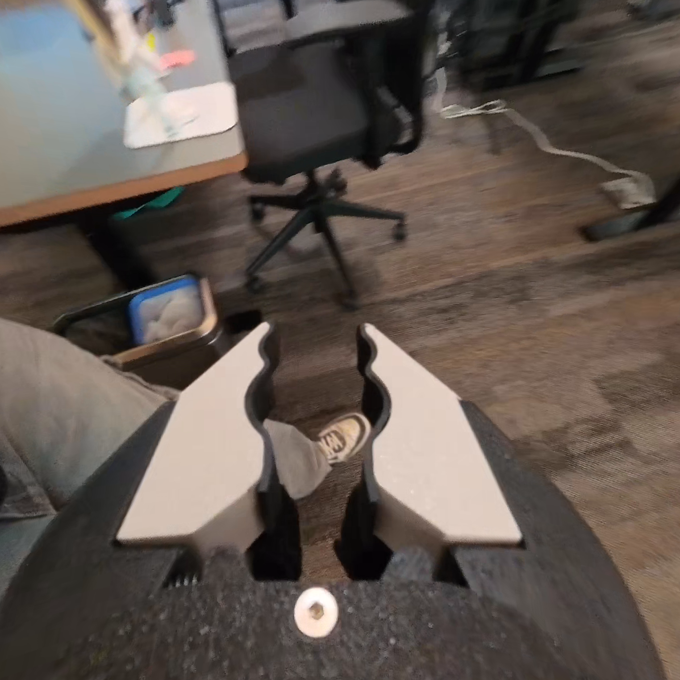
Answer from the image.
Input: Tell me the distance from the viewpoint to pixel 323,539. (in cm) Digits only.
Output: 97
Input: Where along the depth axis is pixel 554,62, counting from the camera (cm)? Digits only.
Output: 206
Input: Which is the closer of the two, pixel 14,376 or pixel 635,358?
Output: pixel 14,376
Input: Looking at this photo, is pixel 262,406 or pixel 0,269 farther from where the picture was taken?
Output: pixel 0,269
